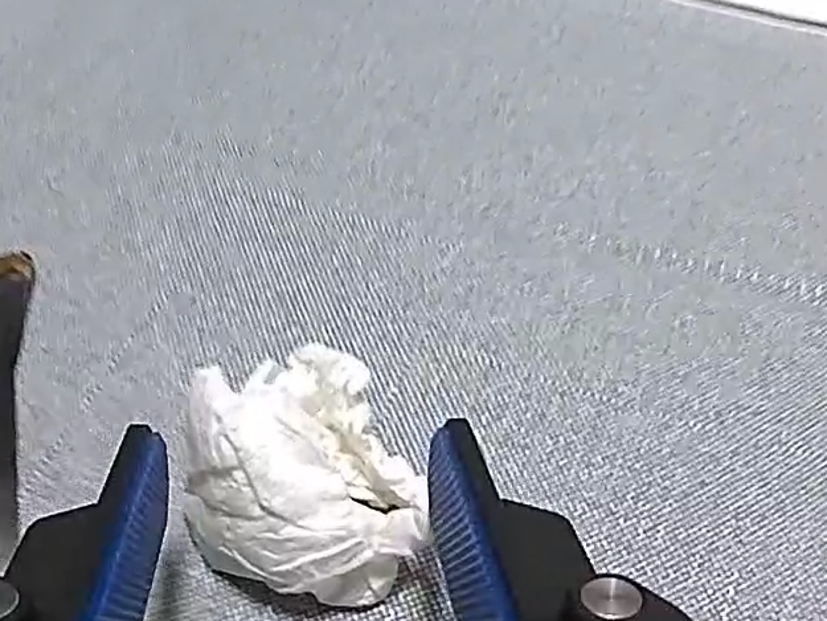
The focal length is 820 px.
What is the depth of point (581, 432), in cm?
14.6
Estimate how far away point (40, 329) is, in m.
0.185
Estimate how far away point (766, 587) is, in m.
0.116
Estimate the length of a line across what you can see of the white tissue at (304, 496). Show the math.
Actual span ~ 4.3 cm
Endpoints: (296, 349), (310, 595)
Span in pixels = sqrt((310 - 296)**2 + (595 - 349)**2) = 246 px
